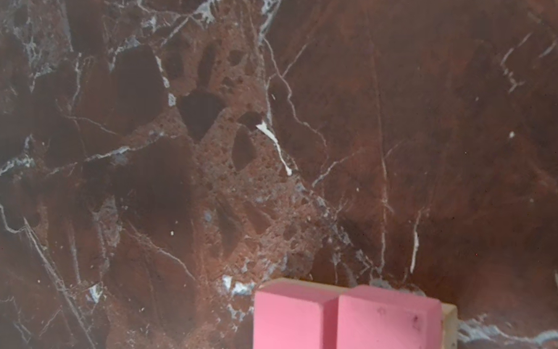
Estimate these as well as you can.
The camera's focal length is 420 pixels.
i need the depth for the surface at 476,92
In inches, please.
5.0 in.
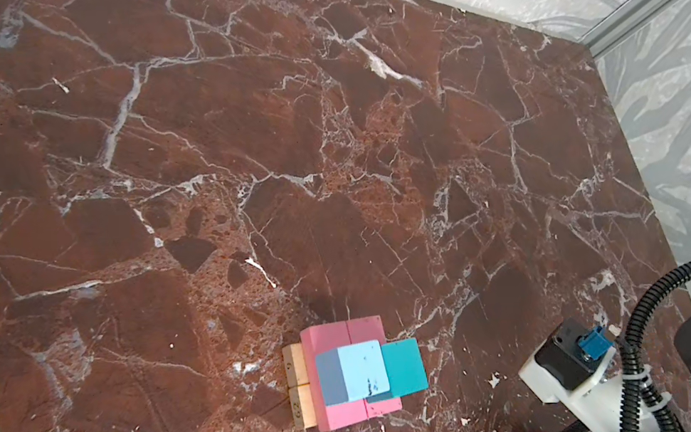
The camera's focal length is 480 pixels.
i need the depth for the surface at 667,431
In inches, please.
11.4 in.
